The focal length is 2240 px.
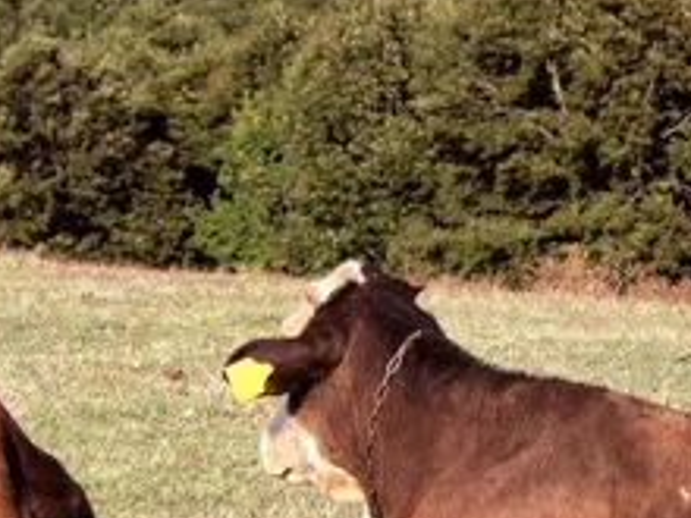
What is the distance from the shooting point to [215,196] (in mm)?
62170

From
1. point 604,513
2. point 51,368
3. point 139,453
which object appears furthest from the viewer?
point 51,368

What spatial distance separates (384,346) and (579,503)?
1.20 metres

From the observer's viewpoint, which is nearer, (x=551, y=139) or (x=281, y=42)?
(x=551, y=139)

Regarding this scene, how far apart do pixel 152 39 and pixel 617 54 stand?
77.6 ft

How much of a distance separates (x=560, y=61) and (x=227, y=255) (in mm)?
12656

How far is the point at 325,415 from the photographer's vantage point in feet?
31.2

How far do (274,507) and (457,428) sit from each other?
4868 mm

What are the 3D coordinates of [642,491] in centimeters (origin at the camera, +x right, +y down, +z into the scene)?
(114, 89, 869)

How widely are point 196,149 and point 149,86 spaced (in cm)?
223

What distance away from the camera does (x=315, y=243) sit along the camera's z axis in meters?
57.3

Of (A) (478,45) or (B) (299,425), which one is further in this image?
(A) (478,45)

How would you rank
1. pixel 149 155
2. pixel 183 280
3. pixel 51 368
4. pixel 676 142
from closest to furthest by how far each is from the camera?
pixel 51 368
pixel 183 280
pixel 676 142
pixel 149 155

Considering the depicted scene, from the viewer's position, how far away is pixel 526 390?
30.1 feet

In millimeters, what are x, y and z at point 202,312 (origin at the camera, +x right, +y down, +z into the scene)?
(-1892, 705, 29701)

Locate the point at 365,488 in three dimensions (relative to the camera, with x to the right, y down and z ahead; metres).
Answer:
(0.09, 0.96, 9.50)

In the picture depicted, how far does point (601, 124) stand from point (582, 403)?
42.2 metres

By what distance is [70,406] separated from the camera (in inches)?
750

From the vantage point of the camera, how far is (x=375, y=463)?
9382 mm

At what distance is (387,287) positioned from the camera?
971cm

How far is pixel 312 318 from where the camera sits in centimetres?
951

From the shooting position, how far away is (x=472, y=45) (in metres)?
52.7

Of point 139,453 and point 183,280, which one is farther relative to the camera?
point 183,280
